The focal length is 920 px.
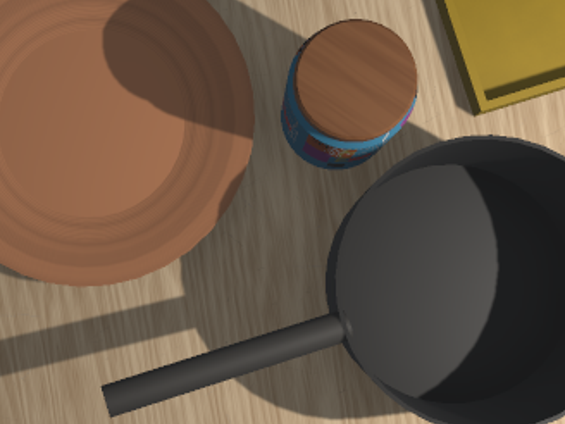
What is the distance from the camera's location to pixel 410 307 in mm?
738

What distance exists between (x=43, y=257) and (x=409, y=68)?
318 millimetres

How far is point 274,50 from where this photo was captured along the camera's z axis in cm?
75.4

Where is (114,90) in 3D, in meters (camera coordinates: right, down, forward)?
(-0.138, -0.100, 0.742)

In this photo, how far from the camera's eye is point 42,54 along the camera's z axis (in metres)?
0.74

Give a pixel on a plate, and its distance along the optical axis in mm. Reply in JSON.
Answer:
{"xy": [88, 119], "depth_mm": 739}

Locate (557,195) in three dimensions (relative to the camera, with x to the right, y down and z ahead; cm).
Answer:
(20.0, -1.2, 70.5)

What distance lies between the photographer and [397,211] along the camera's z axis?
744 millimetres

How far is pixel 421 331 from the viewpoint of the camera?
2.419ft

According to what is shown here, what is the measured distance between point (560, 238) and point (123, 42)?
382 mm

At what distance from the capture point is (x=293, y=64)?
0.63 m

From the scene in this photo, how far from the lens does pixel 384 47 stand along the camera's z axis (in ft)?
2.02

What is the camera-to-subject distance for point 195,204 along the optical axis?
726mm

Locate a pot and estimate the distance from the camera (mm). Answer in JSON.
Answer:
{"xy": [459, 292], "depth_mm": 741}

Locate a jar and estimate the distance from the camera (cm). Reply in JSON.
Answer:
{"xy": [348, 93], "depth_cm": 61.1}
